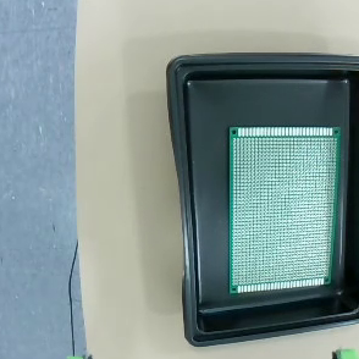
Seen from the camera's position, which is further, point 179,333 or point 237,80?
point 179,333

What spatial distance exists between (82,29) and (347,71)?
0.172 m

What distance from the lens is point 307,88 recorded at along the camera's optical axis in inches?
11.18

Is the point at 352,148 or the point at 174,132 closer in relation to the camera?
the point at 174,132

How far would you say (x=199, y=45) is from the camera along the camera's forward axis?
0.279m

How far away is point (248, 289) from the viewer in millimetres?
310

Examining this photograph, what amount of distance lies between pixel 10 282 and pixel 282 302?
3.383ft

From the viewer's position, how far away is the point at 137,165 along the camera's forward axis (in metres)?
0.289

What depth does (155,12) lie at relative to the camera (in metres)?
0.272

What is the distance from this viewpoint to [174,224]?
29.8 cm

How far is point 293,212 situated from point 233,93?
9.4 centimetres

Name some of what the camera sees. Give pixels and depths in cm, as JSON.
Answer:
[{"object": "board", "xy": [283, 210], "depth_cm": 30.1}]

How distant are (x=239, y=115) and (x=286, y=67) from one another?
0.148 feet

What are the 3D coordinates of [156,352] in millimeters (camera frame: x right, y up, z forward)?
(-18, -129, 314)

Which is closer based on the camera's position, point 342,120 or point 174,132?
point 174,132

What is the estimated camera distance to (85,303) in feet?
0.991

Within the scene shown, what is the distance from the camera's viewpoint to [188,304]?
0.277 m

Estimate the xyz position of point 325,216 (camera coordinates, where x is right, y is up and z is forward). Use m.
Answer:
(0.105, -0.026, 0.306)
